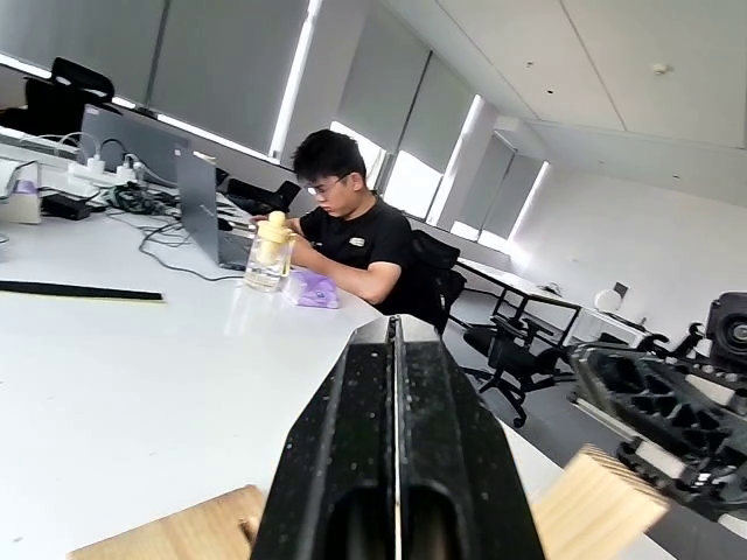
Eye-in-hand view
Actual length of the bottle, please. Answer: roughly 177 mm
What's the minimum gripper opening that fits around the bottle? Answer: roughly 84 mm
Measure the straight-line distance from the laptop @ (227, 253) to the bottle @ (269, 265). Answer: roughly 160 mm
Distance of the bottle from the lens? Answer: roughly 792 mm
